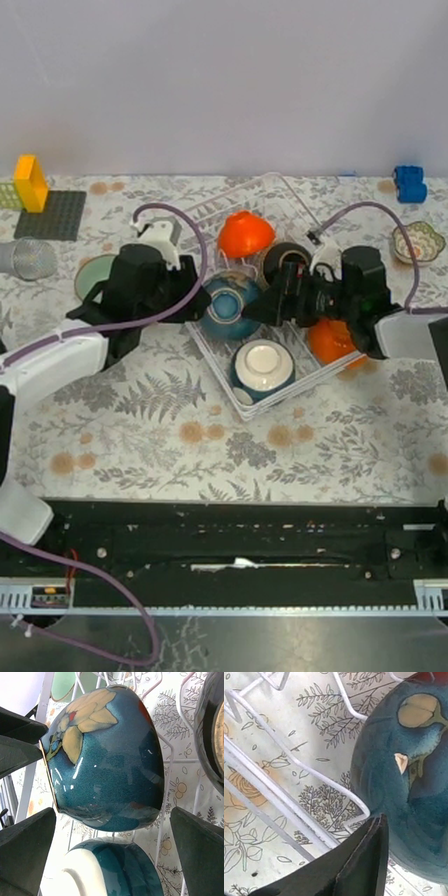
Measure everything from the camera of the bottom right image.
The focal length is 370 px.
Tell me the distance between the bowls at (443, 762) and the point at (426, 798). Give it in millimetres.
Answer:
16 mm
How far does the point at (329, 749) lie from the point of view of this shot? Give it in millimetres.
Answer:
263 mm
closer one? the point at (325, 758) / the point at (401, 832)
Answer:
the point at (401, 832)
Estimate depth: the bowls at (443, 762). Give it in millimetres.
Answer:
144 mm
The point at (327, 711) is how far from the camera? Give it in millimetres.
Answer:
266 mm
